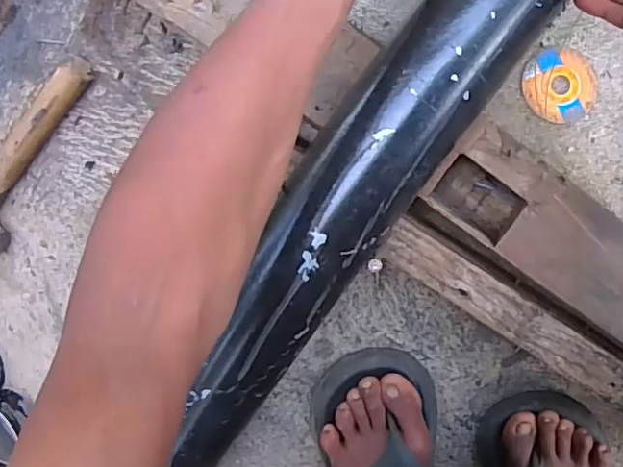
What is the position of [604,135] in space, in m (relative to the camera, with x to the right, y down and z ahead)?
(0.224, -0.079, 0.415)

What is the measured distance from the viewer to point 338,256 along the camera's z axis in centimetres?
35.3

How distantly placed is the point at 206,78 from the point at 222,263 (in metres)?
0.084

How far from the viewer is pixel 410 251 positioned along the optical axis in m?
0.411

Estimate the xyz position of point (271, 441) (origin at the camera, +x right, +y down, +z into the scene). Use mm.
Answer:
(-42, 190, 523)

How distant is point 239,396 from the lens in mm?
385

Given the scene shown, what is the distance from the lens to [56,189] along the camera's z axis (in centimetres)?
51.6

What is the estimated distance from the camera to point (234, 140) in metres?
0.264

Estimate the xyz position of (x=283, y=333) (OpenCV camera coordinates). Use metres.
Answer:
(-0.018, 0.062, 0.371)

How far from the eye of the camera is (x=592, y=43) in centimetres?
40.0

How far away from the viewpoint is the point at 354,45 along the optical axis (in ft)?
1.269

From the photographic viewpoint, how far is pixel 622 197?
41.8cm

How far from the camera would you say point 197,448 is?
0.398 metres
